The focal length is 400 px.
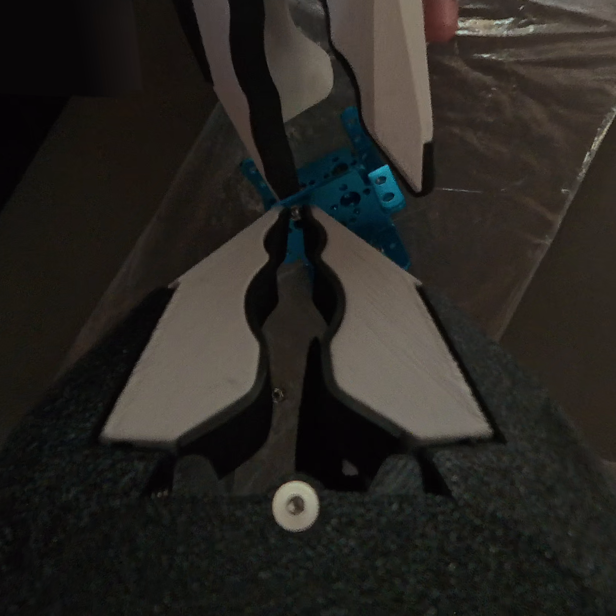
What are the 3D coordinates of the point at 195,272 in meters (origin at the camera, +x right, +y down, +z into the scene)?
(-0.028, -0.010, 0.099)

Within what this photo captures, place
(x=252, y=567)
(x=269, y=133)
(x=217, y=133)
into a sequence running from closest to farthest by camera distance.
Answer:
(x=252, y=567) → (x=269, y=133) → (x=217, y=133)

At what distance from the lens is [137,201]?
21.8cm

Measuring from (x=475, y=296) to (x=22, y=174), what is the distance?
11.22 inches

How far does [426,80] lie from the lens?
106 millimetres

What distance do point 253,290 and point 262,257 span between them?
1.2cm

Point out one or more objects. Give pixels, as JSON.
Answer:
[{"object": "tiny screw", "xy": [294, 212]}]

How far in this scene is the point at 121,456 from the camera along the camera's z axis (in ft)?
0.21

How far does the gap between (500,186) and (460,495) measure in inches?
5.34

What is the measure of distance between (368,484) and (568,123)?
162 millimetres

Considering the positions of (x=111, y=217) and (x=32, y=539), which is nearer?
(x=32, y=539)

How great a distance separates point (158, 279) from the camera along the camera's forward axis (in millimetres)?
206

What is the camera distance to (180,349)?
0.264 ft

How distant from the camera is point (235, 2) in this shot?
0.420 ft

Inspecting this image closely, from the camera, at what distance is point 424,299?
3.63 inches

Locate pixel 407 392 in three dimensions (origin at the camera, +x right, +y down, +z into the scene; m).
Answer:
(0.017, 0.014, 0.074)

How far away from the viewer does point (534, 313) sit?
0.15 meters

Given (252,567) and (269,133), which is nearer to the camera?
(252,567)
